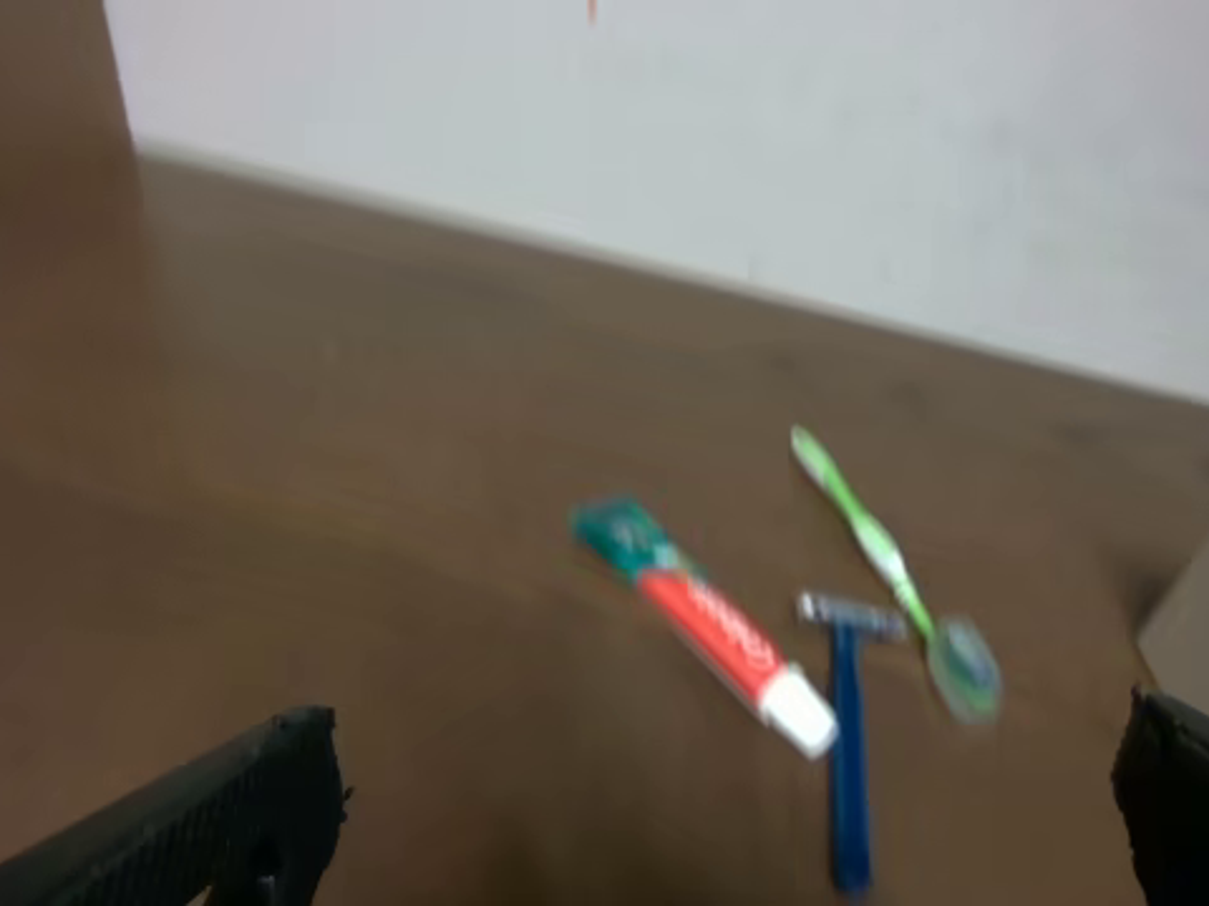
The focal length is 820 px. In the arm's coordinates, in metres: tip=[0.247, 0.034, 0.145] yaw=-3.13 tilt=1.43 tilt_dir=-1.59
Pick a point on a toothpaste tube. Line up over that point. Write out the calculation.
Toothpaste tube: at (615, 527)
Going straight down, the gripper lands: below the picture
Gap right in the picture ≈ -0.013 m
Gap up in the picture ≈ 0.213 m
Picture right, in the arm's axes = (cos(yaw), sin(yaw)) = (cos(-3.13), sin(-3.13)) = (-1.000, -0.012)
Picture up, in the arm's axes = (-sin(yaw), cos(yaw)) = (0.012, -1.000)
Move = gap right × picture right + gap up × picture up = -0.013 × (-1.000, -0.012) + 0.213 × (0.012, -1.000) = (0.016, -0.213) m
New position = tip + move = (0.247, 0.034) + (0.016, -0.213) = (0.263, -0.179) m
Length of the move = √(0.016² + (-0.213)²) = 0.214 m
Already lined up (within 0.02 m)? 0.214 ≥ 0.02, so no
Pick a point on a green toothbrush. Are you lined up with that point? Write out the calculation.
Green toothbrush: at (963, 665)
Going straight down, the gripper lands: below the picture
Gap right in the picture ≈ 0.127 m
Gap up in the picture ≈ 0.155 m
Picture right, in the arm's axes = (cos(yaw), sin(yaw)) = (cos(-3.13), sin(-3.13)) = (-1.000, -0.012)
Picture up, in the arm's axes = (-sin(yaw), cos(yaw)) = (0.012, -1.000)
Move = gap right × picture right + gap up × picture up = 0.127 × (-1.000, -0.012) + 0.155 × (0.012, -1.000) = (-0.125, -0.157) m
New position = tip + move = (0.247, 0.034) + (-0.125, -0.157) = (0.122, -0.123) m
Length of the move = √((-0.125)² + (-0.157)²) = 0.201 m
Lined up (within 0.02 m)? 0.201 ≥ 0.02, so no
